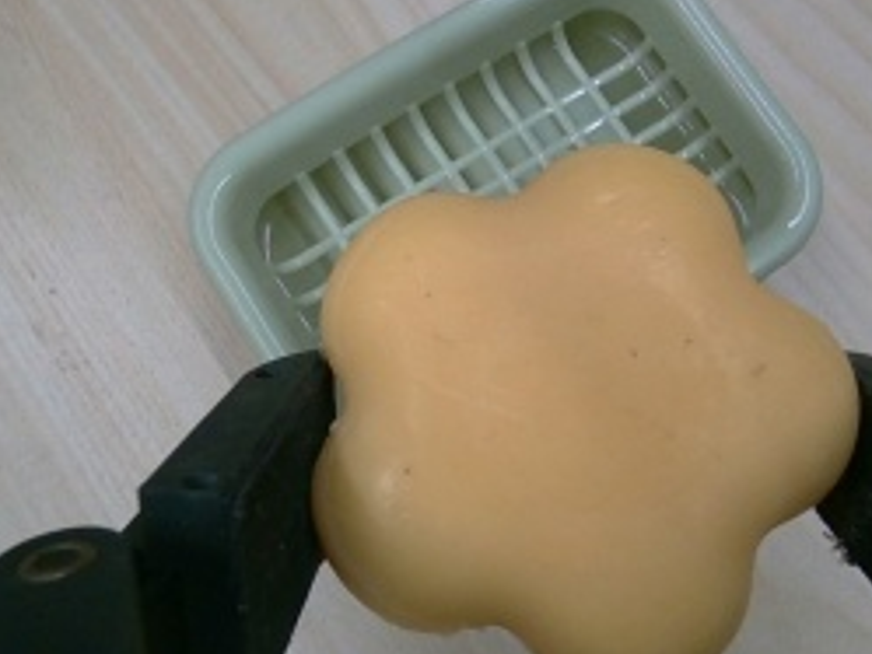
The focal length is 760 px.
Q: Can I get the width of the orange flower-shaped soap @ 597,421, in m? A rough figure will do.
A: It's about 0.06 m across.
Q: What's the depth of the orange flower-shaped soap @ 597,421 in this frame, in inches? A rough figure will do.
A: Its depth is about 3 in.
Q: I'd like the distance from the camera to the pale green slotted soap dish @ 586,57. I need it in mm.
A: The camera is 181 mm from the pale green slotted soap dish @ 586,57.
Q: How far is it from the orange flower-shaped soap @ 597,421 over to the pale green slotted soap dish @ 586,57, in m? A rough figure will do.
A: Somewhere around 0.13 m.
